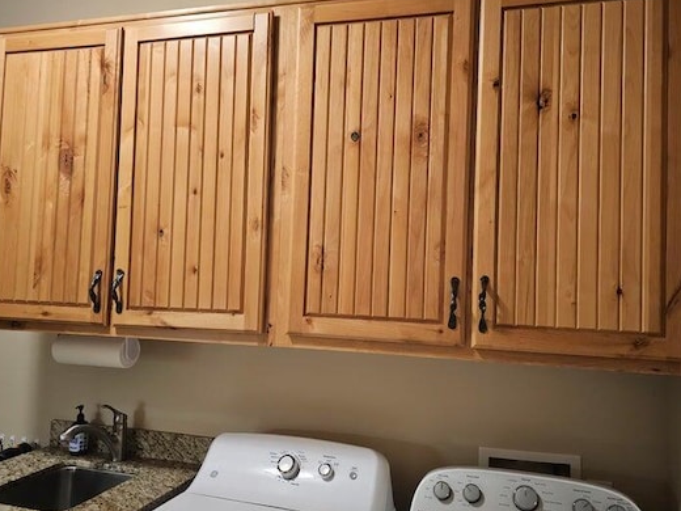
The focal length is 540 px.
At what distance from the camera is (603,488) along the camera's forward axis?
53.2 inches

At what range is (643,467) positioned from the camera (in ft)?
4.97

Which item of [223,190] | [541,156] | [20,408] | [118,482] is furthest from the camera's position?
[20,408]

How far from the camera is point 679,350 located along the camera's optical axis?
1161mm

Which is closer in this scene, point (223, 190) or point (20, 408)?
point (223, 190)

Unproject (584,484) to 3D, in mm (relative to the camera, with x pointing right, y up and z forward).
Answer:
(629, -588, 1367)

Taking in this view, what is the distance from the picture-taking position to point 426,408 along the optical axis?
5.61 ft

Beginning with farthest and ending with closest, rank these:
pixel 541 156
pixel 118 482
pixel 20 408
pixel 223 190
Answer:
pixel 20 408
pixel 118 482
pixel 223 190
pixel 541 156

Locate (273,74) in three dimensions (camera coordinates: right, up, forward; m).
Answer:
(-0.19, 0.51, 1.53)

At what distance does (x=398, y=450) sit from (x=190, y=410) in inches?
30.3

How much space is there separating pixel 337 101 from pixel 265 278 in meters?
0.52

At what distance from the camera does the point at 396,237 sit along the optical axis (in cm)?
138

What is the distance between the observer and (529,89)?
51.2 inches

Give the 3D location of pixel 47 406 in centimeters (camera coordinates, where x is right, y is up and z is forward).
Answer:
(-115, -59, 218)

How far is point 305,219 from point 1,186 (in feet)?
3.40

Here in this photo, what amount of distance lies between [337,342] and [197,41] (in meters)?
0.96

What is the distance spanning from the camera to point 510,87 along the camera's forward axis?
4.31 feet

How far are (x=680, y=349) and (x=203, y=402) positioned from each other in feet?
4.94

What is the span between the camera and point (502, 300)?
129cm

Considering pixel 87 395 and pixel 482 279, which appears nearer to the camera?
pixel 482 279

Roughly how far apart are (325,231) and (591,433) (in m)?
0.98

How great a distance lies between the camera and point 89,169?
1678 millimetres

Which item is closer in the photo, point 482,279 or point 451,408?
point 482,279
